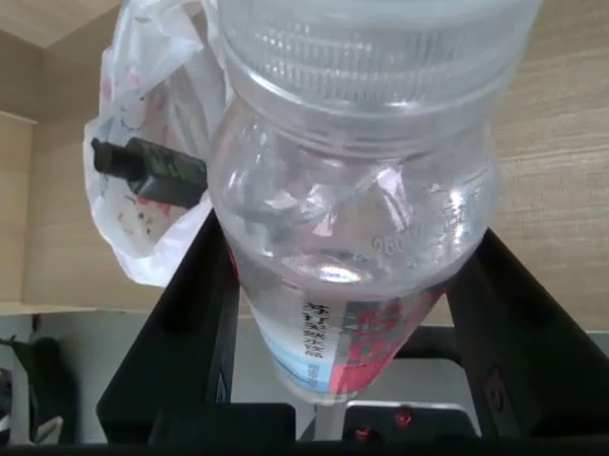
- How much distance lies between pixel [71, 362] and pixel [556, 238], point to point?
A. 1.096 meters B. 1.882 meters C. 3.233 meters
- B
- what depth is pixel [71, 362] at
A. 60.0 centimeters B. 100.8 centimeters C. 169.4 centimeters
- C
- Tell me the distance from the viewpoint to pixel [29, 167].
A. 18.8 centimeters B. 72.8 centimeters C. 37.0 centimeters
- B
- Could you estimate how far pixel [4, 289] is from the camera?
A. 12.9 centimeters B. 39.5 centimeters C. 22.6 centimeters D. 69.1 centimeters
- D
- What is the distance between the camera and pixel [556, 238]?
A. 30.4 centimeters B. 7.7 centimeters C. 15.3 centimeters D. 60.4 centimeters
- A
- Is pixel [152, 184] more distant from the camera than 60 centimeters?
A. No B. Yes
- A
